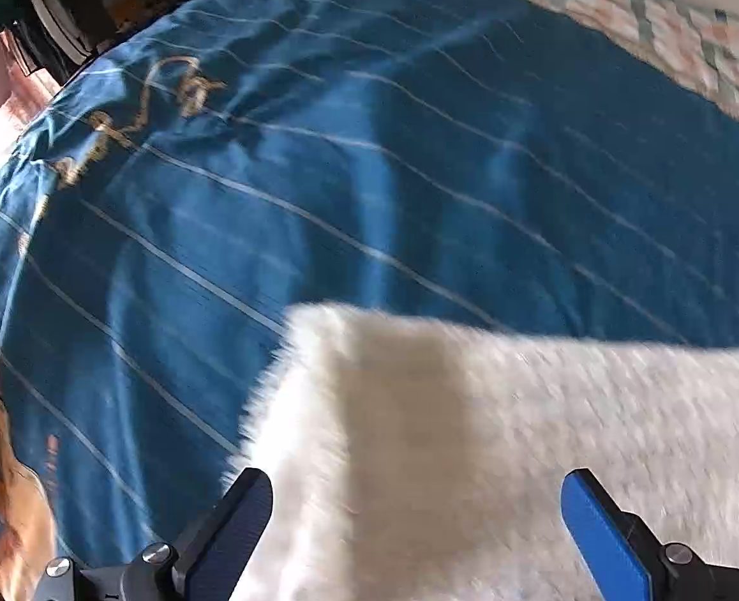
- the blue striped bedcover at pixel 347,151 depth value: 26 centimetres
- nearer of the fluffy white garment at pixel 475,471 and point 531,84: the fluffy white garment at pixel 475,471
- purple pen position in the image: can't see any purple pen
